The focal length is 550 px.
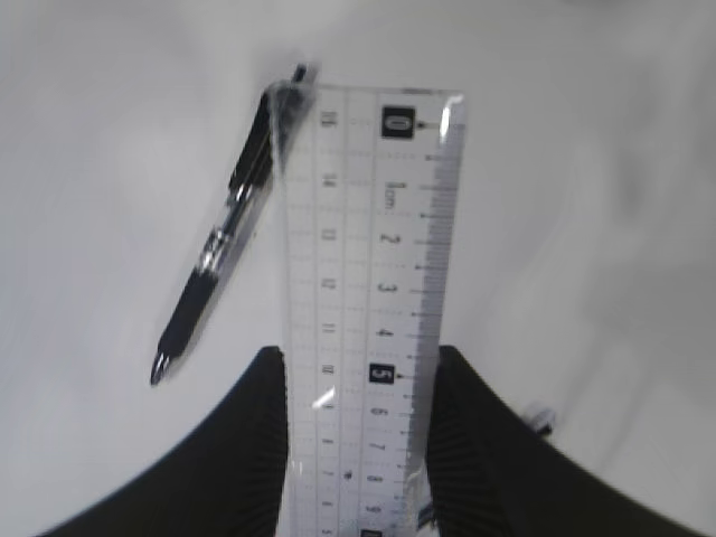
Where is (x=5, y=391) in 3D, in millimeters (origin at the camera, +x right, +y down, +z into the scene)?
(-169, 68, 263)

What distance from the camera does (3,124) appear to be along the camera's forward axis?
9.91 inches

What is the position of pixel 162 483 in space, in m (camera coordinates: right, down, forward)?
(-0.025, 0.030, 0.070)

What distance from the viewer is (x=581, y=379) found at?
0.227 meters

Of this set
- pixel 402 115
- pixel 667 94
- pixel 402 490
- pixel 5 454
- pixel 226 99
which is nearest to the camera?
pixel 402 115

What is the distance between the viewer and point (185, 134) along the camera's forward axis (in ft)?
0.789

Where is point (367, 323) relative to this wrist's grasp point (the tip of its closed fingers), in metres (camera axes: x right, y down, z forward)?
(0.003, -0.011, -0.018)

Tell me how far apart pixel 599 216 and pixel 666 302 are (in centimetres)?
4.3

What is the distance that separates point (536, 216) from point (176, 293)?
0.524ft

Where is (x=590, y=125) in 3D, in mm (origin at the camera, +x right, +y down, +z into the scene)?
(91, -48, 218)

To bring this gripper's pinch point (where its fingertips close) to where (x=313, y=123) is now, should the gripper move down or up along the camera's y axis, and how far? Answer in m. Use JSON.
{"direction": "up", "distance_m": 0.045}

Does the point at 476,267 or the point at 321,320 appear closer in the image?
the point at 321,320

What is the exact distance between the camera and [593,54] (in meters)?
0.215

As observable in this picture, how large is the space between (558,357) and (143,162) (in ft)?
0.645

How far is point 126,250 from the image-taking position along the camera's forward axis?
0.816 ft

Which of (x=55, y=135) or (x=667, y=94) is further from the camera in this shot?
(x=55, y=135)

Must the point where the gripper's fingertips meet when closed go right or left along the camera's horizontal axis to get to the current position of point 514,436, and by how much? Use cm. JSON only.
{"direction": "right", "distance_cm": 2.4}

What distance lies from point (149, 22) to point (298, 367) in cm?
19.2

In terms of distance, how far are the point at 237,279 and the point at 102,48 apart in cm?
11.6

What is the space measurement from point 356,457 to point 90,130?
0.655 feet

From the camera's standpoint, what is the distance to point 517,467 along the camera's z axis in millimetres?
73

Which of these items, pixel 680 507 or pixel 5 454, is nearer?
pixel 680 507

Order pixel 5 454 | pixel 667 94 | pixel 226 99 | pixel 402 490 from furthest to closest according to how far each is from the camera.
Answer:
pixel 5 454 > pixel 226 99 > pixel 667 94 > pixel 402 490

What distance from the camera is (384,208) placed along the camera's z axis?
3.63 inches

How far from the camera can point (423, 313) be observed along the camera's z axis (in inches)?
3.99

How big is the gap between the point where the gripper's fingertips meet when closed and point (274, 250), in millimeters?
126

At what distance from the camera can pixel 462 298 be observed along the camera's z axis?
23.1 cm
